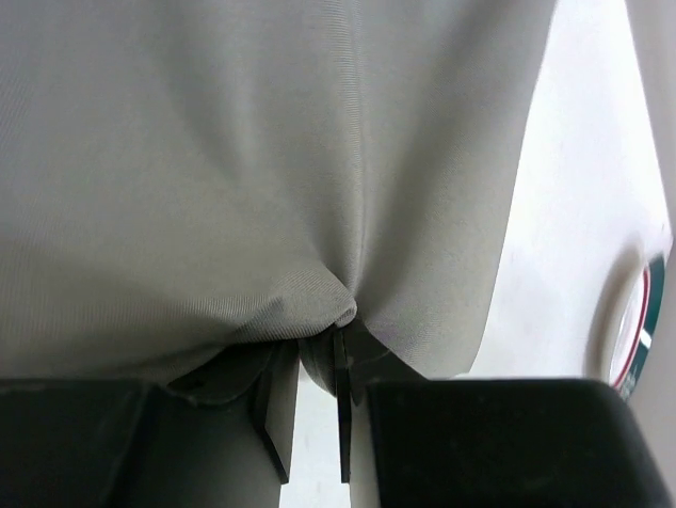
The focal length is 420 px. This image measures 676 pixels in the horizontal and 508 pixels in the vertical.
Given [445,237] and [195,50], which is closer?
[195,50]

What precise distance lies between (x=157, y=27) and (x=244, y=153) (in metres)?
0.04

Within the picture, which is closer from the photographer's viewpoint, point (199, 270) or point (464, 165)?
point (199, 270)

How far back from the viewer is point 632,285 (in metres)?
0.51

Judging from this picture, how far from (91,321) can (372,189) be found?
4.59 inches

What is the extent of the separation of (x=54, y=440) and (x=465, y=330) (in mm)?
225

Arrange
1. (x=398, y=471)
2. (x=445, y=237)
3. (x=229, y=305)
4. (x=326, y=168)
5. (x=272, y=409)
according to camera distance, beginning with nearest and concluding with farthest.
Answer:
(x=398, y=471)
(x=272, y=409)
(x=229, y=305)
(x=326, y=168)
(x=445, y=237)

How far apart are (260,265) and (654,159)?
53.7cm

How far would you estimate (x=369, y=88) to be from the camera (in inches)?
6.84

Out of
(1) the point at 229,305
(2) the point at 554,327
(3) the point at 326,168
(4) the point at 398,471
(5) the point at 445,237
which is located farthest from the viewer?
(2) the point at 554,327

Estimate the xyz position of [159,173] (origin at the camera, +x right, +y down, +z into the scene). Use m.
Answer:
(-0.054, -0.024, 0.125)

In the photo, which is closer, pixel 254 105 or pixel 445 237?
pixel 254 105

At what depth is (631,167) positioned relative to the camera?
1.387 ft

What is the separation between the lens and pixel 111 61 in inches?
4.44

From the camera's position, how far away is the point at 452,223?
0.704 feet

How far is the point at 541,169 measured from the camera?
280 millimetres

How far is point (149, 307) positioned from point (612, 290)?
1.621 ft

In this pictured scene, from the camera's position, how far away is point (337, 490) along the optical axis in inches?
7.77

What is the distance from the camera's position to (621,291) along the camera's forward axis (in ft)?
1.58

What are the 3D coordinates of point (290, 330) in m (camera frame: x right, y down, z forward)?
(-0.013, 0.020, 0.110)

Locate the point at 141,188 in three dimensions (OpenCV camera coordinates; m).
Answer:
(-0.058, -0.019, 0.122)

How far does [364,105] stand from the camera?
17.2 centimetres
